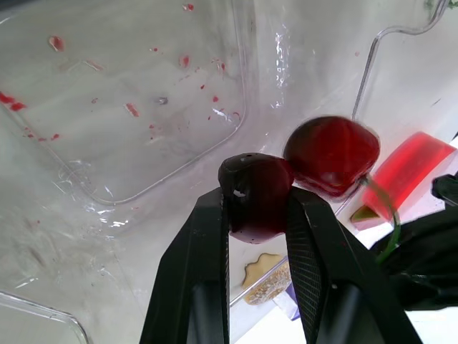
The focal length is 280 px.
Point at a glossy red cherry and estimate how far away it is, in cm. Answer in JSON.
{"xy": [331, 150], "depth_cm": 9.3}
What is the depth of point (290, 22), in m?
0.152
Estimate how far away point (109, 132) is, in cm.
12.6
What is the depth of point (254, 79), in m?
0.158
